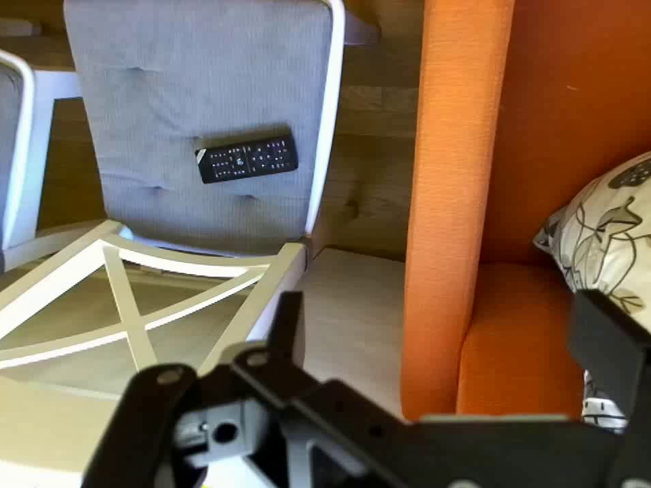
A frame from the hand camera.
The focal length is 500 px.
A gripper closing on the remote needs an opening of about five centimetres.
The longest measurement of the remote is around sixteen centimetres.
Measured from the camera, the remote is seventy-five centimetres away.
